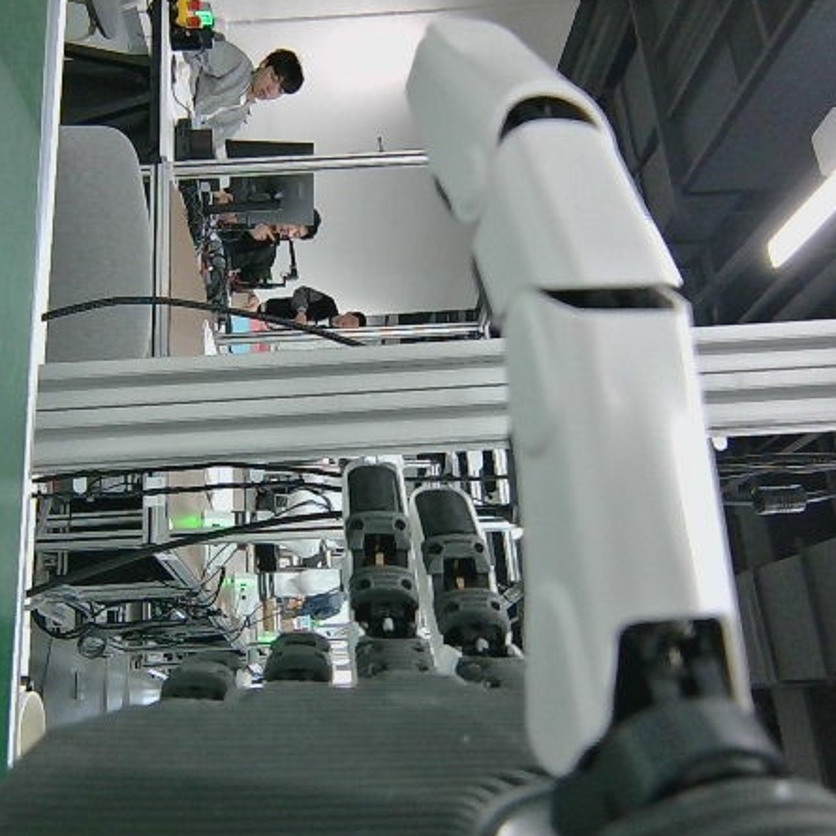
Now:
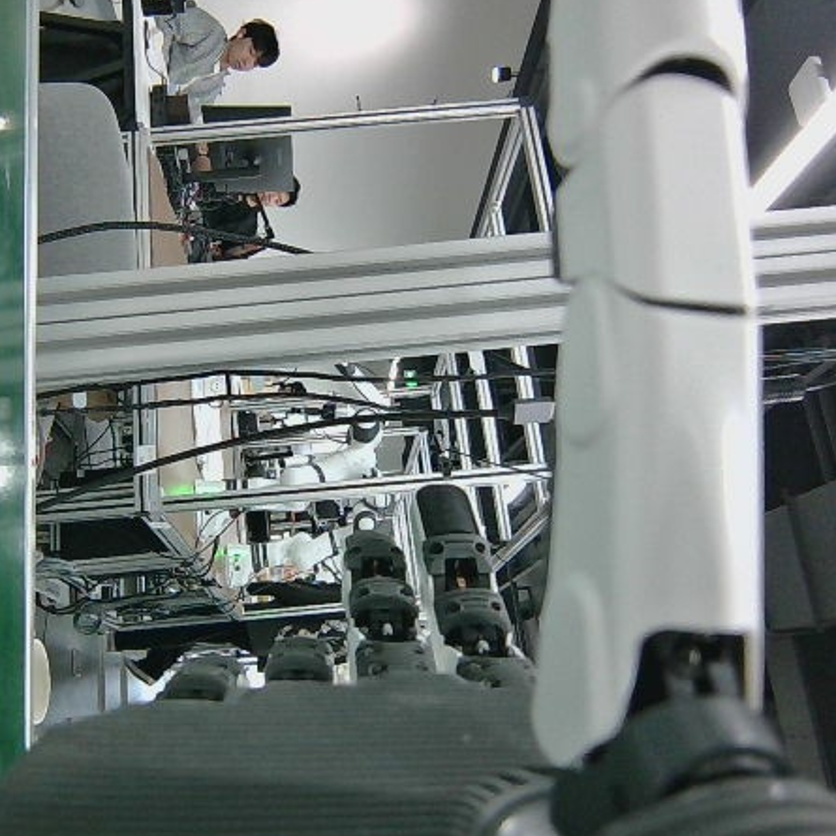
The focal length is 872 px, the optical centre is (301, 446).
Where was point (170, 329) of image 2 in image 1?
[171, 421]
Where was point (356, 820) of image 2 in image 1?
on the gripper
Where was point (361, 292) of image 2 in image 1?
[363, 389]
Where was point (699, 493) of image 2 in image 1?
moved
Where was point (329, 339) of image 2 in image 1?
[330, 435]
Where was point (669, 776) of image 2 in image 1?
on the gripper
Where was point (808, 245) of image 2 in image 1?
[813, 358]
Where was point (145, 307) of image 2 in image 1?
[148, 397]
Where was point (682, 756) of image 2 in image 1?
on the gripper
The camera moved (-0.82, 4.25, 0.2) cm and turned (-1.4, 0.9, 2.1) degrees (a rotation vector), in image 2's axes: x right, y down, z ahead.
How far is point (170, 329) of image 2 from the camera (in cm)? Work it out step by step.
Match in image 1: (171, 421)
Lens distortion: small
With the camera's turn undone = (171, 421) rotated by (1.4, -0.9, -2.1) degrees = (156, 405)
Disparity in y = 405 - 329 = 76 px
Pixels from centre = 405 - 446 = -41 px
Depth = (focal length * move down - pixels from centre * move ahead) / disparity = (872 * 4.25 - (-41) * 0.2) / 76 = (3706 - (-8.2)) / 76 = 3714.2 / 76 = 48.9 cm
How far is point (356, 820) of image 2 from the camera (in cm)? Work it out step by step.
Match in image 1: it moves with the camera, so can't triangulate
Depth: about 7.8 cm
